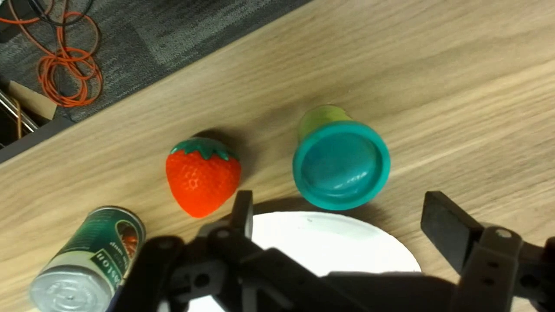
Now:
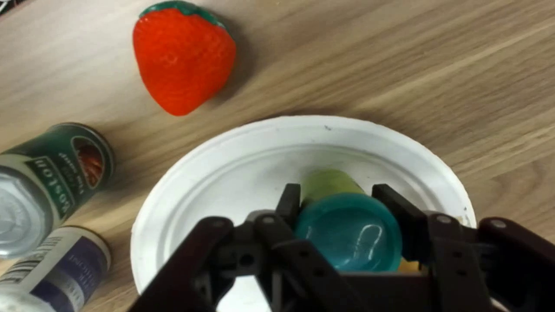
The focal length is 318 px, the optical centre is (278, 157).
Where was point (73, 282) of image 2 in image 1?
out of view
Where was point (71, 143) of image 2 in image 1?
[116, 229]
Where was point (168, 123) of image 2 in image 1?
hidden
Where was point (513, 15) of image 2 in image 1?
[449, 135]
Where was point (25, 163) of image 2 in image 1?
[90, 259]
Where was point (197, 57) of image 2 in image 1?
[214, 187]
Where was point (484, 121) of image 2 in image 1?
hidden
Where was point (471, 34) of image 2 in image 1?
[418, 147]
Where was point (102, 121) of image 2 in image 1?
[136, 204]
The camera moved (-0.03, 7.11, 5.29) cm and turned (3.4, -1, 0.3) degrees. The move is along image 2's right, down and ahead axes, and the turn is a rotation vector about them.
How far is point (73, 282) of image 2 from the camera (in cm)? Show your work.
Match in image 1: out of view, so can't triangulate
Depth ≈ 18.1 cm
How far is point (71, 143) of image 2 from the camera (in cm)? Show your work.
Match in image 1: (116, 229)
Lens distortion: small
Corrected for the turn = (116, 229) rotated by (-3.4, 1, -0.3) degrees = (121, 249)
Shift in y = 249 - 143 = 106 px
Pixels from centre = 249 - 157 = 92 px
Depth = (focal length · move down - pixels from centre · move ahead) / shift = (318 · 7.11 - 92 · 5.29) / 106 = (2260.98 - 486.68) / 106 = 1774.3 / 106 = 16.7 cm
